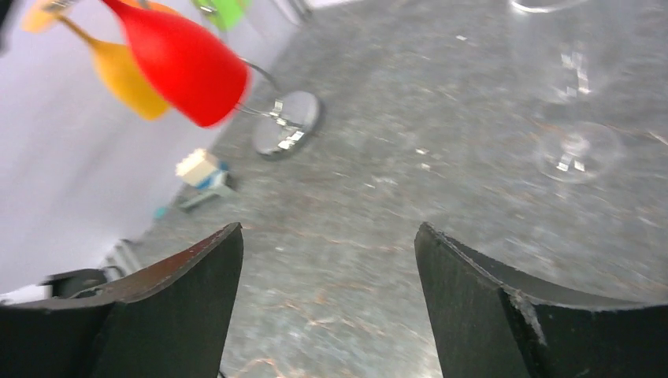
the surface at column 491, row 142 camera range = 37.3 centimetres
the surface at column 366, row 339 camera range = 33.3 centimetres
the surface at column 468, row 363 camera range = 9.2 centimetres
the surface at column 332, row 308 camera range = 37.2 centimetres
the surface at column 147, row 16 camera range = 28.7 centimetres
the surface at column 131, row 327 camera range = 6.6 centimetres
